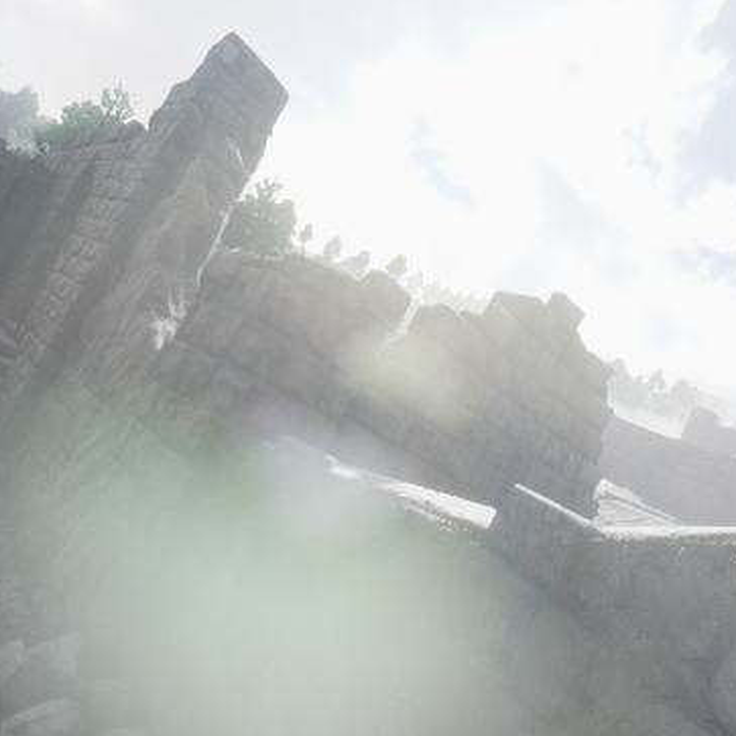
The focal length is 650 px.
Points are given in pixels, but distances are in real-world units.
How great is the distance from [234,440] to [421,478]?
2.83 meters

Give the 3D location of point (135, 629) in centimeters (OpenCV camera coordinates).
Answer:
(-197, 222, 536)

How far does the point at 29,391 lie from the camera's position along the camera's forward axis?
9.84m

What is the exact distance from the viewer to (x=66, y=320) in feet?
32.5

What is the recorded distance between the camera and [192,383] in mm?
5789

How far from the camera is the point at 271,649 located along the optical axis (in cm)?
406

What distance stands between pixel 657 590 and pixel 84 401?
7.55m

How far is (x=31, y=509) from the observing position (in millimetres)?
8246

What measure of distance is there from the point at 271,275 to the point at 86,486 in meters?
3.51

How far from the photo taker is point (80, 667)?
5333 millimetres

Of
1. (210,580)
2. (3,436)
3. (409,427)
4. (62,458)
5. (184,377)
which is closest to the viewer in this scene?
(210,580)

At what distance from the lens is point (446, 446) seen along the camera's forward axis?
778 centimetres

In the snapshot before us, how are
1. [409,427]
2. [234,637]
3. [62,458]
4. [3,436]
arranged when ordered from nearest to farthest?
[234,637] < [409,427] < [62,458] < [3,436]

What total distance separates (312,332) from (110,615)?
2970mm

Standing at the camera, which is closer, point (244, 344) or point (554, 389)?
point (244, 344)

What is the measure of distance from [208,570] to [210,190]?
647 cm

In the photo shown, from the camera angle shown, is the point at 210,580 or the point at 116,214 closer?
the point at 210,580

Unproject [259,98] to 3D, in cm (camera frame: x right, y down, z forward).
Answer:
(-174, -428, 1082)

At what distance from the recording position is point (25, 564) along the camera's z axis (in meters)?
7.43

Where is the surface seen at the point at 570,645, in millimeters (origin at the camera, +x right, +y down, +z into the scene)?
(940, 1295, 2923)

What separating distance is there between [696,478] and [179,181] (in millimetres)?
19862

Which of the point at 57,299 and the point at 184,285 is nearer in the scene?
the point at 184,285

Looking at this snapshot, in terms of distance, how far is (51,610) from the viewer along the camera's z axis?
5845mm
